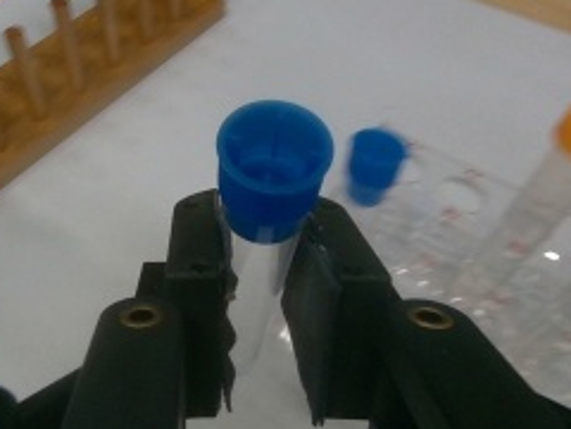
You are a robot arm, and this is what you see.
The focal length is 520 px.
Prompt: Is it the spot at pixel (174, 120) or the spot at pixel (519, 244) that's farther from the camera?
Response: the spot at pixel (174, 120)

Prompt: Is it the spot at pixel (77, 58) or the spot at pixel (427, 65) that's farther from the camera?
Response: the spot at pixel (427, 65)

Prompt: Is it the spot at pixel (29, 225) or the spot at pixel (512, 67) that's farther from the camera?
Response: the spot at pixel (512, 67)

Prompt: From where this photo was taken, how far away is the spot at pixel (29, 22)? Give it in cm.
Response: 35.5 centimeters

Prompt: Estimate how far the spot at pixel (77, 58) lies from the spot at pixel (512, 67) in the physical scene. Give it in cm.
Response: 28.4 centimeters

